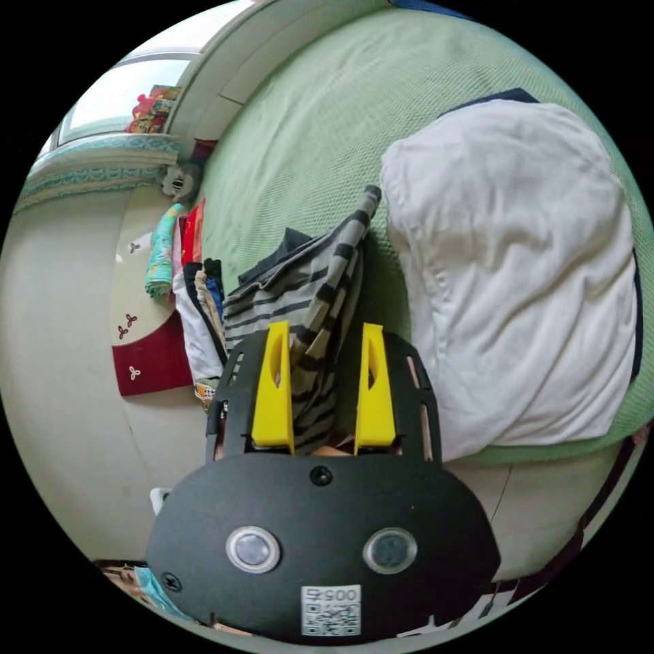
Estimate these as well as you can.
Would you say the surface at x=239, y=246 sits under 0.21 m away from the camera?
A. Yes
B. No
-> B
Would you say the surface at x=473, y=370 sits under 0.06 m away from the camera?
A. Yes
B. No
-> B
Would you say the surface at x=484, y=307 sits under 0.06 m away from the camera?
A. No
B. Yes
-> A
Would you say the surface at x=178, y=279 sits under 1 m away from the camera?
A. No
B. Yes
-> B
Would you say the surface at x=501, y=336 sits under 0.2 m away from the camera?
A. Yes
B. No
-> A
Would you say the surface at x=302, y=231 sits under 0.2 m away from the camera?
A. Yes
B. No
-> B
